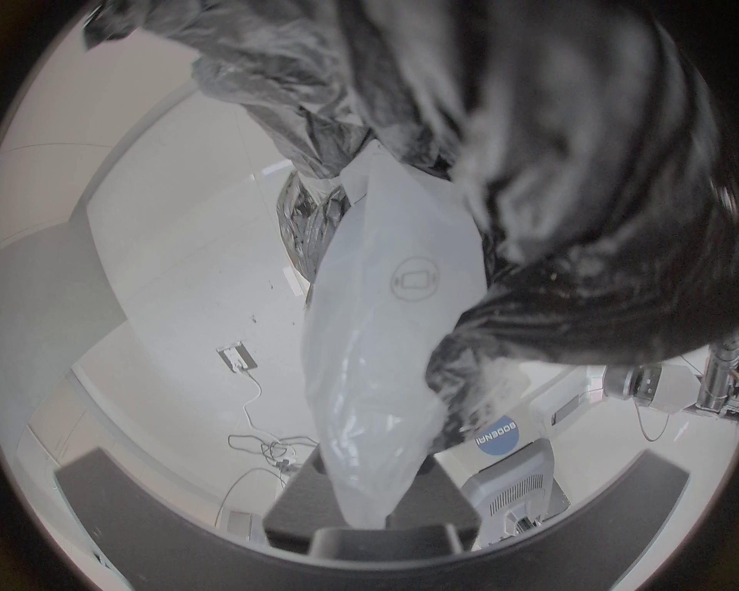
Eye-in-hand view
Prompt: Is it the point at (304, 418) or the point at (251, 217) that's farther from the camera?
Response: point at (304, 418)

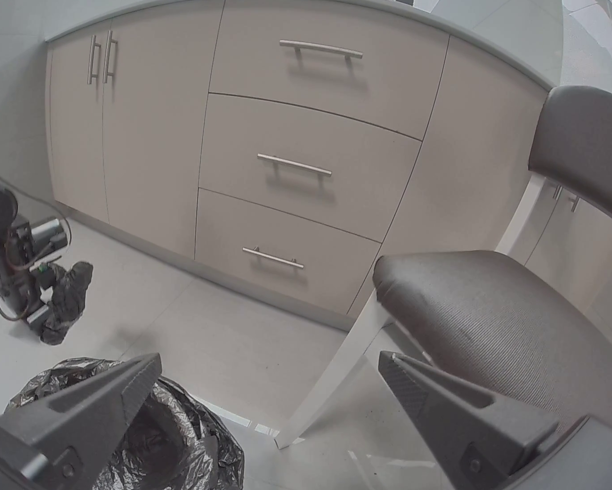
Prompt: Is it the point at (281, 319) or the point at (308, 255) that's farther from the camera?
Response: point at (281, 319)

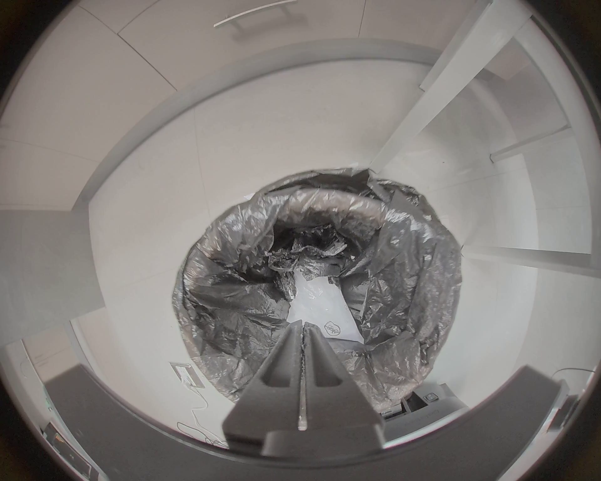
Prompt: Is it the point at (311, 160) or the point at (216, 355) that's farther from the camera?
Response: point at (311, 160)

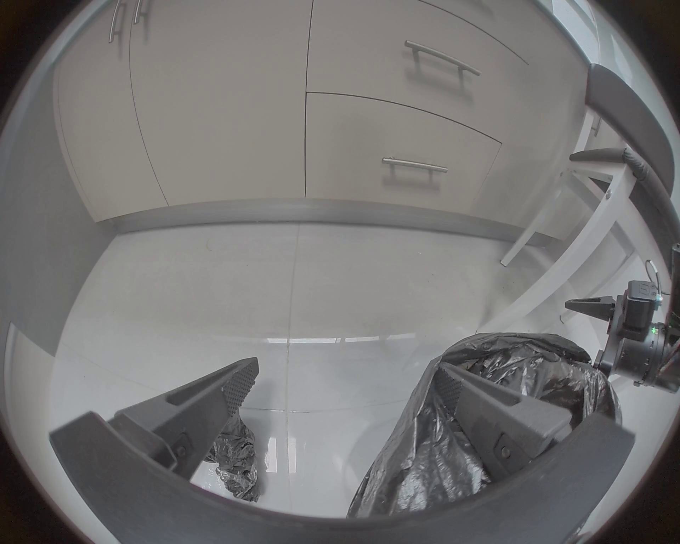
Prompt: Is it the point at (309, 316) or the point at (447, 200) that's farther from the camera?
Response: point at (447, 200)

